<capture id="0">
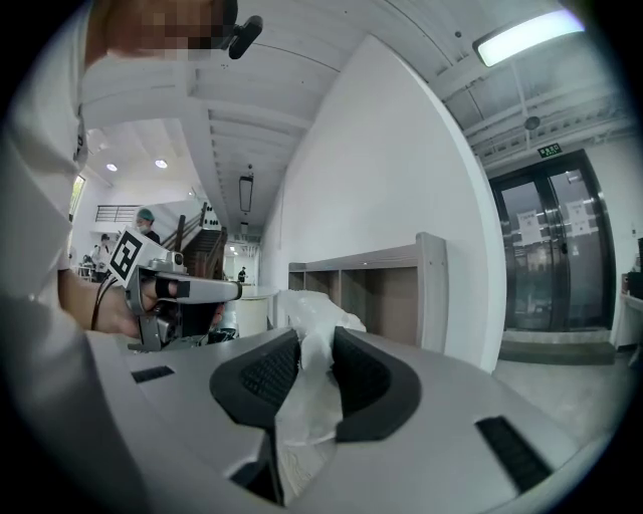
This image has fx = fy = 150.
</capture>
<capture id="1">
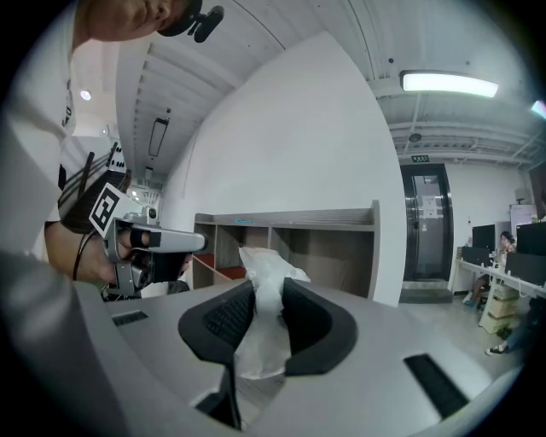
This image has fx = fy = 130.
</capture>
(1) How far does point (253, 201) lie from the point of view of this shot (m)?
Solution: 0.62 m.
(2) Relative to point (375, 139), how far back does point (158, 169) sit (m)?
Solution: 2.76 m.
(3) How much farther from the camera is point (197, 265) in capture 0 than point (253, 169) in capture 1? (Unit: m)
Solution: 1.51 m.
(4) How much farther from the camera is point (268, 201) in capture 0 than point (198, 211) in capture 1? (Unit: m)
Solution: 2.20 m.
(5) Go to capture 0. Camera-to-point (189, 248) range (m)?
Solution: 3.97 m.
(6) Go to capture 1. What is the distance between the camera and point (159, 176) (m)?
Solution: 3.55 m.
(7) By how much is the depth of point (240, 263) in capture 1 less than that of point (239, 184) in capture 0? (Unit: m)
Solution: 1.35 m.
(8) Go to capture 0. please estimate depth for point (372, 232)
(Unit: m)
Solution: 0.53 m.
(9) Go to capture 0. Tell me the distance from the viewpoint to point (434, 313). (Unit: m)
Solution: 0.24 m.
